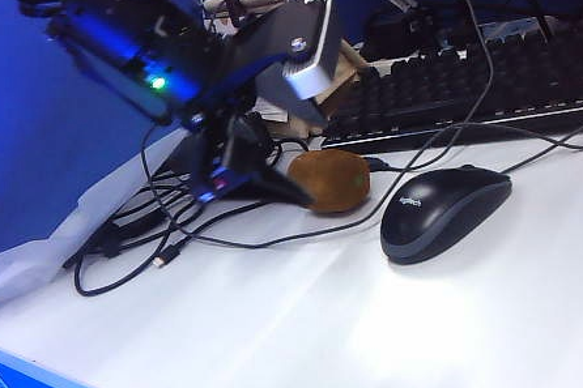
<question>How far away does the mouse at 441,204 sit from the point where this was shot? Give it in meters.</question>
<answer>0.398 m</answer>
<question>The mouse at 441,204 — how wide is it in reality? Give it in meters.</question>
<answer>0.055 m</answer>
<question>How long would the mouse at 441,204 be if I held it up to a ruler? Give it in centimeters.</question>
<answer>9.7 cm</answer>
